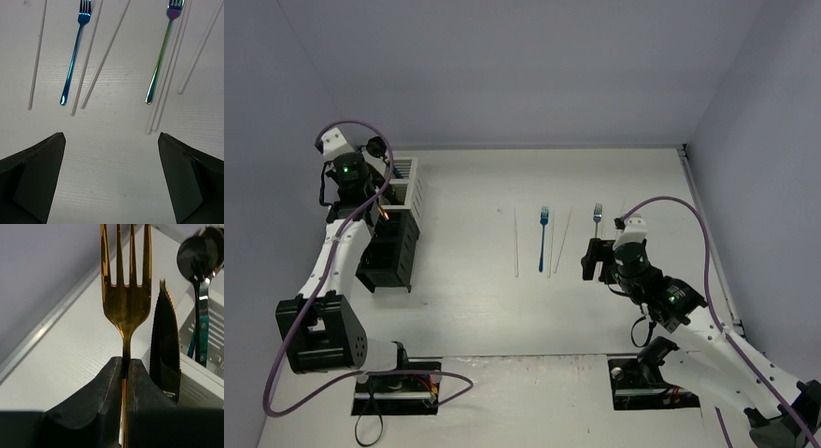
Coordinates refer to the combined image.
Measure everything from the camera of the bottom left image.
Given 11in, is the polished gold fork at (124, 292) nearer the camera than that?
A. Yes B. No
A
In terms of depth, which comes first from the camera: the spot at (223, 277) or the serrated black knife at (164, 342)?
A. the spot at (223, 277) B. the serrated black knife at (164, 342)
B
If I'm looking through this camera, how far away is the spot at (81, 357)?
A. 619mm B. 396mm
B
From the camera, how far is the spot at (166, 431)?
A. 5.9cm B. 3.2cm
B
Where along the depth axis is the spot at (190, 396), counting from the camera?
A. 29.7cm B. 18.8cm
A
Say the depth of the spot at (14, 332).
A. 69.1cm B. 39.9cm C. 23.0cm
B
